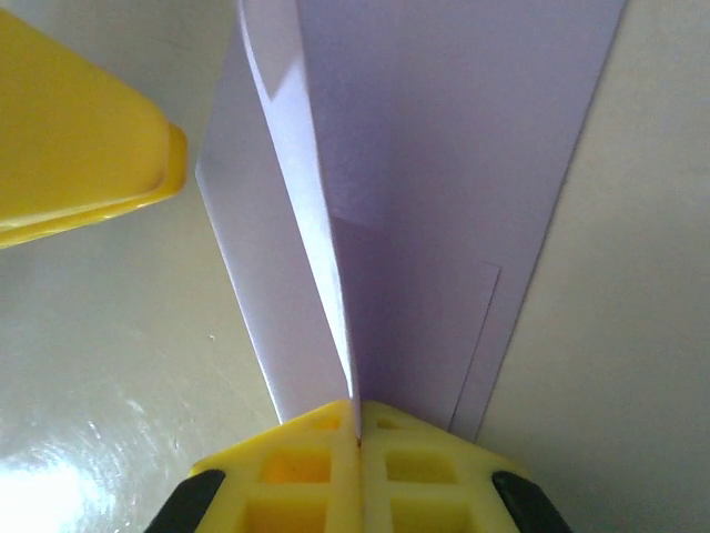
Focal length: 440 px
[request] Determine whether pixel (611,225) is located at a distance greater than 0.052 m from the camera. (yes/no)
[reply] Yes.
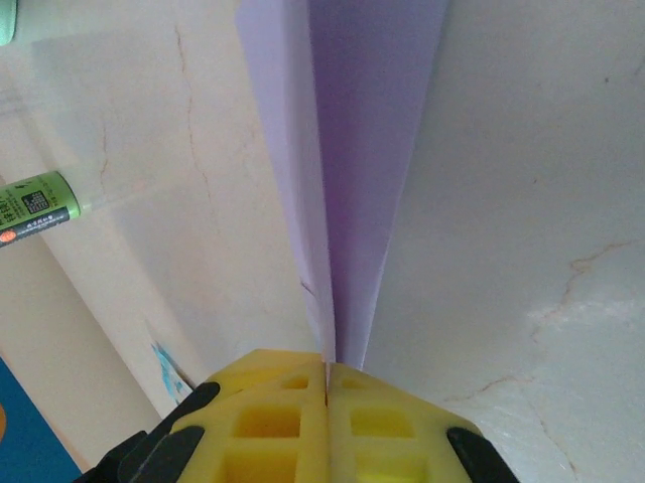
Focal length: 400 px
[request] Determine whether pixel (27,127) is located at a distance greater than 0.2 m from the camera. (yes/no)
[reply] Yes.
